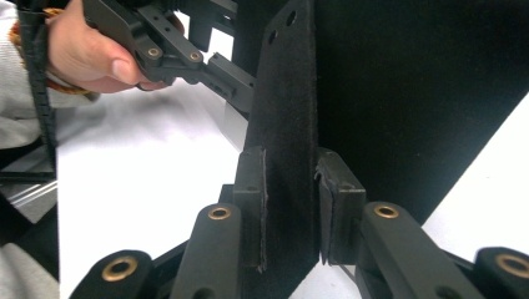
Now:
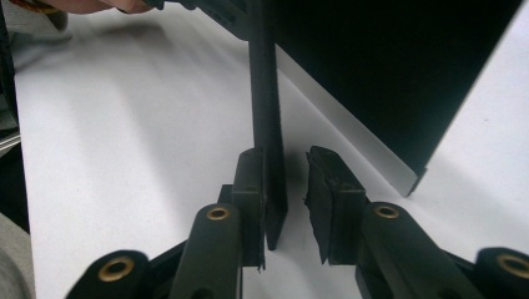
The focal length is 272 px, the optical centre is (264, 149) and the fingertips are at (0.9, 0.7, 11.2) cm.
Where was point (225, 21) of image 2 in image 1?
[225, 93]
